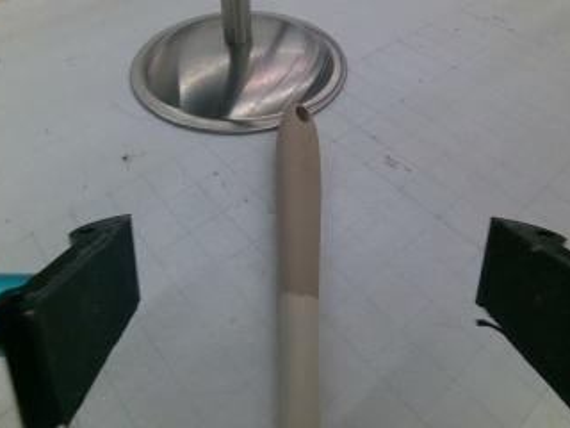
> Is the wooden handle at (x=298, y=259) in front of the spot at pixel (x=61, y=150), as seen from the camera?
Yes
